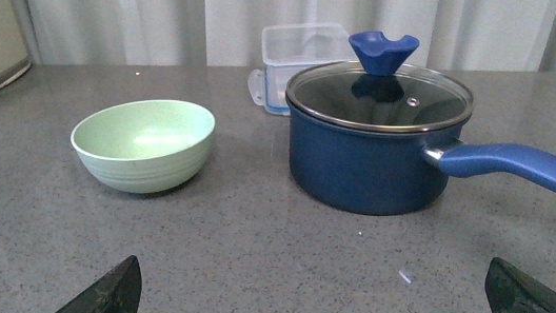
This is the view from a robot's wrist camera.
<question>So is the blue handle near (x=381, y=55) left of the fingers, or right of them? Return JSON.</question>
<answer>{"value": "right"}</answer>
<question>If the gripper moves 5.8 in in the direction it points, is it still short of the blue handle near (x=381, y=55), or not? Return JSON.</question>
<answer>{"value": true}</answer>
